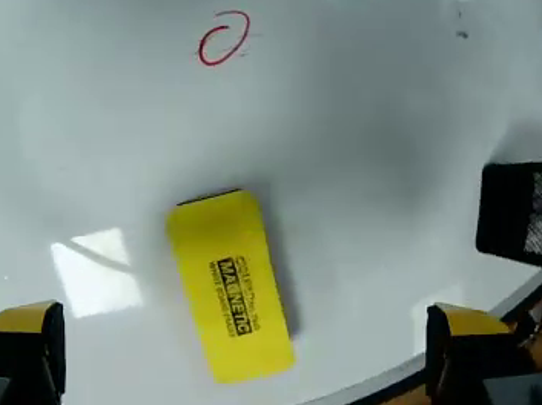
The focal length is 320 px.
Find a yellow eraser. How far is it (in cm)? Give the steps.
Position in the image: (215, 232)
Edge pixels: (189, 297), (273, 277)
Size in pixels = √((273 − 189)² + (297 − 277)²) = 86 px
Actual size ≈ 4.6 cm
Distance from the camera = focal length × actual size / size in pixels = 320 × 4.6 / 86 = 17.1 cm
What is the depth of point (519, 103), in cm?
22.1
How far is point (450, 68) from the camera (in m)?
0.21
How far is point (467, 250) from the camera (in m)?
0.21
